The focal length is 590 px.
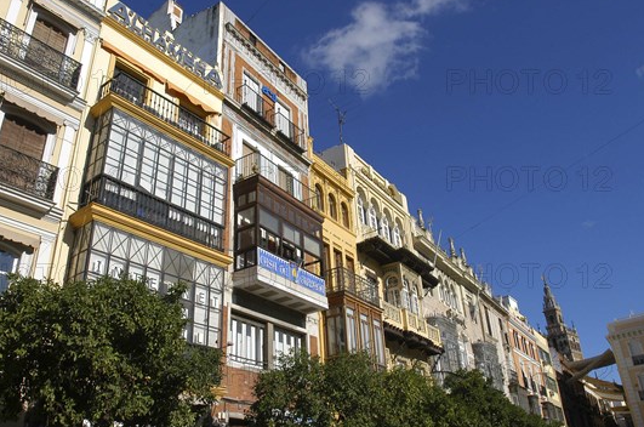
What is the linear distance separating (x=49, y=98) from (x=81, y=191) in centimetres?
263

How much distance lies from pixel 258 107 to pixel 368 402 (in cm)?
1306

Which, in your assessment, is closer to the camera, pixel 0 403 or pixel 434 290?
pixel 0 403

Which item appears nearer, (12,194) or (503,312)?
(12,194)

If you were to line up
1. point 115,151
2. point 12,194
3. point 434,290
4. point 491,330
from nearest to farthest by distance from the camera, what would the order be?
1. point 12,194
2. point 115,151
3. point 434,290
4. point 491,330

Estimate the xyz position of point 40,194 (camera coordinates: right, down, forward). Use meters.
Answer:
(-6.80, -0.45, 14.25)

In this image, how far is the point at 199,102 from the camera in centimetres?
2039

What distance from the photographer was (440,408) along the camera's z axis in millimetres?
18835

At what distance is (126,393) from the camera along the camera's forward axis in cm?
1002

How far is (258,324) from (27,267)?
25.9 ft

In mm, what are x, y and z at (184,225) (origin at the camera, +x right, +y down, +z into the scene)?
(-3979, 334, 17115)

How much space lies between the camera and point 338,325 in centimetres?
2241

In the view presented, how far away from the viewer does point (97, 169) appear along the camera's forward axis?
15.4 metres

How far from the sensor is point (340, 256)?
2601cm

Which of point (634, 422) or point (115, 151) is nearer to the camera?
point (115, 151)

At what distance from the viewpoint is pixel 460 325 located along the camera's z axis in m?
36.6

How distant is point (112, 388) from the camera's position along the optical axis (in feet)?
32.2

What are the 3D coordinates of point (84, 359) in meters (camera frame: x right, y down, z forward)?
(-3.96, 2.43, 9.83)

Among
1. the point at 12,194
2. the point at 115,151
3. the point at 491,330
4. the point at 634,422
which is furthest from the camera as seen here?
the point at 634,422

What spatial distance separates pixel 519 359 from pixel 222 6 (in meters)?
35.8

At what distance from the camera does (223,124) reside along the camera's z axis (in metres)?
21.5

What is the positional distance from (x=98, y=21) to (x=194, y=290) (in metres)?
8.79

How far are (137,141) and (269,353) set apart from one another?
7881mm
